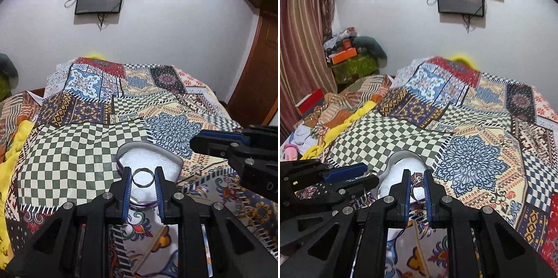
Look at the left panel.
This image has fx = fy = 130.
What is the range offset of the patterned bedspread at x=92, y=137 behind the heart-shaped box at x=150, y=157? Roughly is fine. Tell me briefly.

Estimated 47 millimeters.

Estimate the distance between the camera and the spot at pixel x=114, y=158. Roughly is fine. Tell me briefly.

218 millimeters.

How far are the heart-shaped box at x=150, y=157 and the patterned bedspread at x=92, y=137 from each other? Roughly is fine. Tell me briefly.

125 millimeters

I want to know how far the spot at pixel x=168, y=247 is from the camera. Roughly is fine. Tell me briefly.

119 millimeters or so.

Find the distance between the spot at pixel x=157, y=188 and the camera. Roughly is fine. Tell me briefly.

Somewhere near 94 millimeters.

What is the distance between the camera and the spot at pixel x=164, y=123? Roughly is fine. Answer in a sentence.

I'd say 285 millimeters.

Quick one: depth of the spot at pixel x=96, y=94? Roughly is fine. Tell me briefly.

Maybe 392 millimeters.

